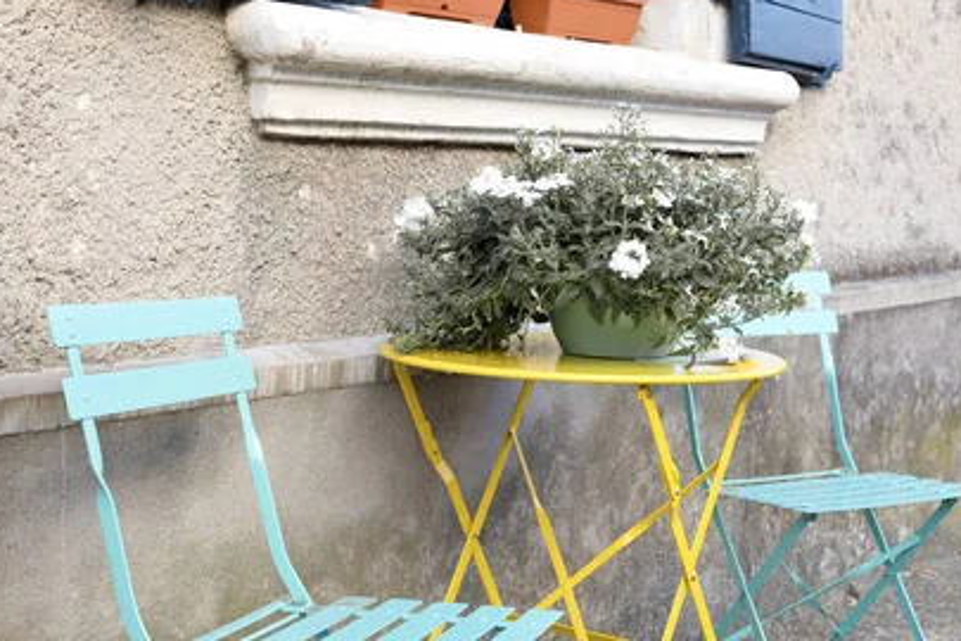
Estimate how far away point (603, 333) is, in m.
2.773
